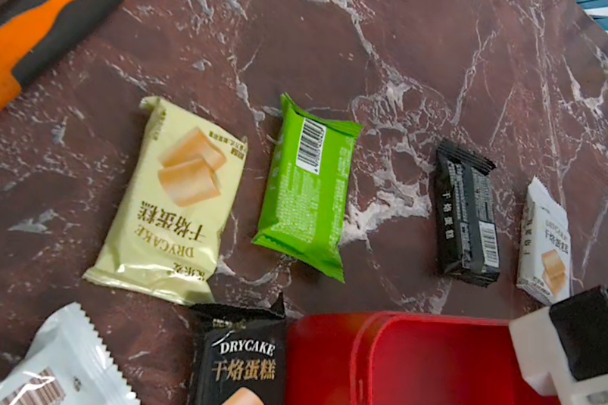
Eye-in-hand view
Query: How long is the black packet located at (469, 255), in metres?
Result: Around 0.082 m, longest side.
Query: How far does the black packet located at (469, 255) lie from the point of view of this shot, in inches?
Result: 12.3 in or so.
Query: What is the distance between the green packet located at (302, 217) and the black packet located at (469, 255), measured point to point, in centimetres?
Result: Roughly 12.6 cm in a straight line.
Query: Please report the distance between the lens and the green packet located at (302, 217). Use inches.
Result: 9.7 in or so.
